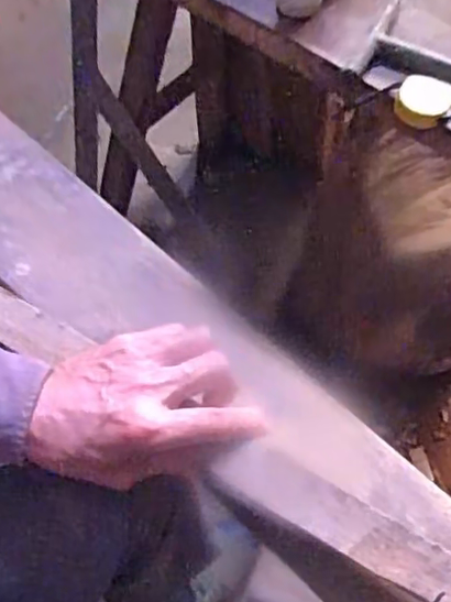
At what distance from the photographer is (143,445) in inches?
14.89

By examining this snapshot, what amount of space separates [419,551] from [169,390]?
179 mm

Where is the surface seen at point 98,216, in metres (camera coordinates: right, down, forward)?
(-0.125, -0.073, 0.655)

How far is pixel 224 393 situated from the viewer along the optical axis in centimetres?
40.2

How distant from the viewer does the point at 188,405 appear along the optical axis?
395 mm

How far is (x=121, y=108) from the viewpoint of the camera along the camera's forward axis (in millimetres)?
1073

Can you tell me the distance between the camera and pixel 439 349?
1.048 meters

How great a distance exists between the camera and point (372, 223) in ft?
3.275

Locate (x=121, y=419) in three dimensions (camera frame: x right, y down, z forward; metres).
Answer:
(-0.063, 0.074, 0.374)

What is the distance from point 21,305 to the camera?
46.5cm

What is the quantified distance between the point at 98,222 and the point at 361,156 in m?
0.436

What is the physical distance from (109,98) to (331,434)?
73.0 centimetres

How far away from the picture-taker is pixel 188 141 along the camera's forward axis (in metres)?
1.416

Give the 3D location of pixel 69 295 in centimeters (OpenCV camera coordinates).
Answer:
(-14.2, 0.2, 59.2)

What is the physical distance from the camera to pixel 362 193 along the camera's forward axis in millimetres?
979

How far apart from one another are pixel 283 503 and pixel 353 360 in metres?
0.753

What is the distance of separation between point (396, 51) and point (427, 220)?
0.833 ft
